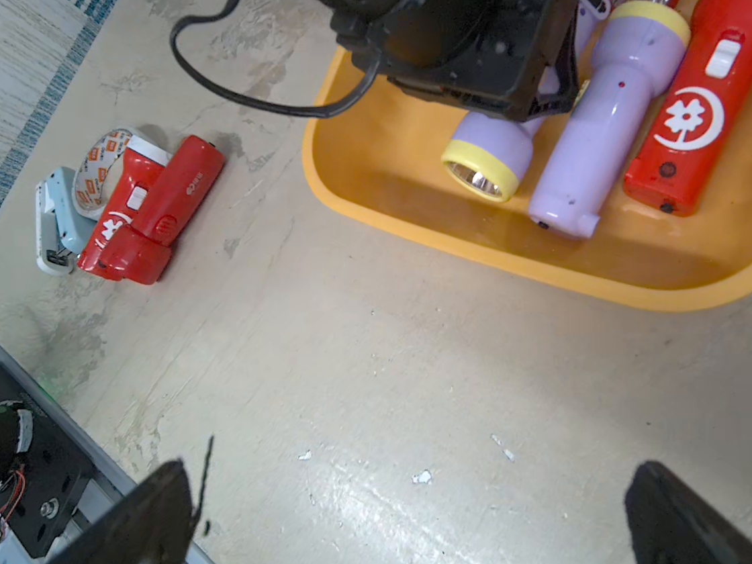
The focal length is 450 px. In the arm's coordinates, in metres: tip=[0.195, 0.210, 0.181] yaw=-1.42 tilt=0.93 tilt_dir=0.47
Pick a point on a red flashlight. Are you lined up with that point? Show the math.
Red flashlight: pixel (748, 13)
Going straight down, the gripper lands at: (536, 464)
Offset right in the picture ≈ 0.131 m
Offset up in the picture ≈ 0.200 m
Picture right, in the arm's axes = (cos(yaw), sin(yaw)) = (cos(-1.42), sin(-1.42)) = (0.150, -0.989)
Picture up, in the arm's axes = (-sin(yaw), cos(yaw)) = (0.989, 0.150)
Move = offset right × picture right + offset up × picture up = 0.131 × (0.150, -0.989) + 0.200 × (0.989, 0.150) = (0.217, -0.100) m
Goal = tip + move = (0.195, 0.210) + (0.217, -0.100) = (0.412, 0.110) m
Distance to move = √(0.217² + (-0.100)²) = 0.239 m
Lined up (within 0.02 m)? 0.239 ≥ 0.02, so no
